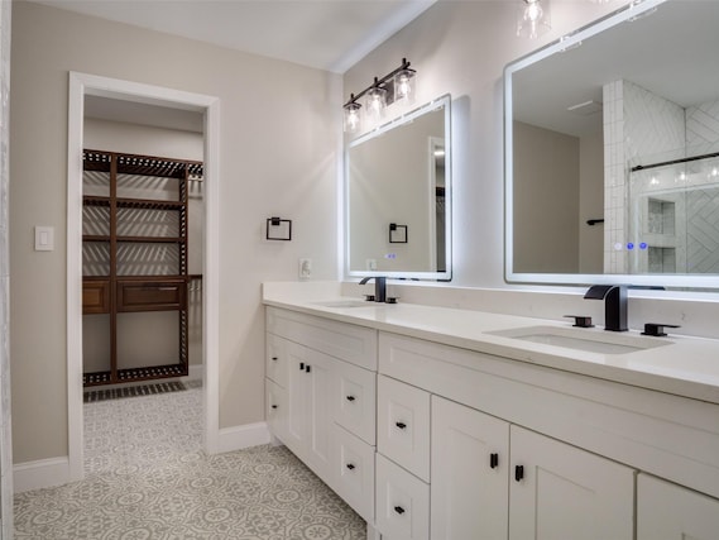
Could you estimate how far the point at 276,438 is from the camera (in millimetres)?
2591

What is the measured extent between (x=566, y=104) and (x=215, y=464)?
2362 millimetres

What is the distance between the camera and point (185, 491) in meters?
2.07

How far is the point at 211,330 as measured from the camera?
2.50m

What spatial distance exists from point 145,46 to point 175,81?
0.22 metres

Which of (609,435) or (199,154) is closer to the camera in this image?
(609,435)

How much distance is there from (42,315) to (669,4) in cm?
278

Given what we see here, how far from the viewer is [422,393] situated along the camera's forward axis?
1.34 metres

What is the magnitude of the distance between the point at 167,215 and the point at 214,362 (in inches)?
85.1

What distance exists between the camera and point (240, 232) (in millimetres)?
2577

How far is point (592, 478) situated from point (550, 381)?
20 cm

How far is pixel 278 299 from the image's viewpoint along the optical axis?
8.66 ft

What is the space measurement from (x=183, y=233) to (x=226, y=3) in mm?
2354

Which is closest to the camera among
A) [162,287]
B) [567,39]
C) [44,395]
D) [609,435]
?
[609,435]

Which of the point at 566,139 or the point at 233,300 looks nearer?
the point at 566,139

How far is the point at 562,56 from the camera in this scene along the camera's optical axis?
158cm

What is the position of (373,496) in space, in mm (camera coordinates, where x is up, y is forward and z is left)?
(-809, 1569, -49)

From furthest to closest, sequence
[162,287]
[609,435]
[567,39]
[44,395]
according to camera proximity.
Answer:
[162,287], [44,395], [567,39], [609,435]

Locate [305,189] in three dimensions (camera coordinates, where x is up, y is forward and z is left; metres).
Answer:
(0.52, 2.79, 0.35)

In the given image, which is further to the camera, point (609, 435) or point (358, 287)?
point (358, 287)

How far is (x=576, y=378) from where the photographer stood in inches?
36.4

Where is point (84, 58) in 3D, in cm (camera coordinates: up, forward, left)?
(108, 222, 141)

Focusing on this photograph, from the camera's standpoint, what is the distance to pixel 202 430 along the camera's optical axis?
8.77 ft
